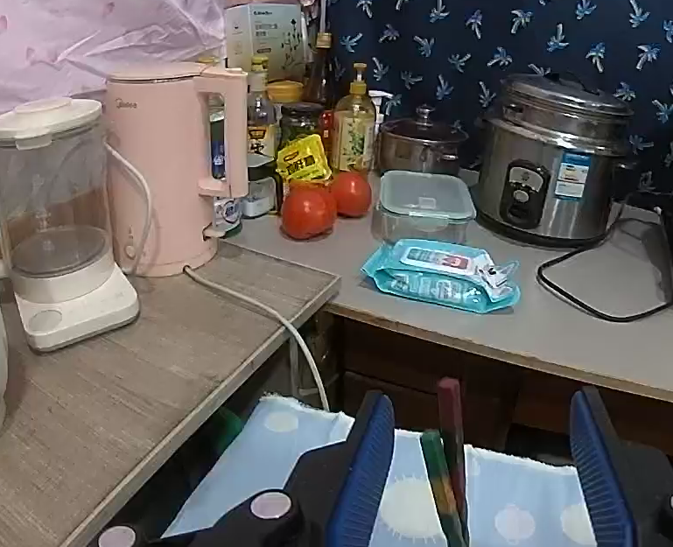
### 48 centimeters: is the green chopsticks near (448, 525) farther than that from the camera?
No.

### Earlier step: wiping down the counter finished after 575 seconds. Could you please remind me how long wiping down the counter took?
Wiping down the counter took 575 seconds.

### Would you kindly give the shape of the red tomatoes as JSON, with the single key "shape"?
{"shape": "round"}

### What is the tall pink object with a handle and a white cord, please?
An electric kettle

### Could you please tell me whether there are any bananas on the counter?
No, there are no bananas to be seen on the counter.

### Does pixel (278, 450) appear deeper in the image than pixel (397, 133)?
No.

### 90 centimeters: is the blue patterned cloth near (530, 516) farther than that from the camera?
No.

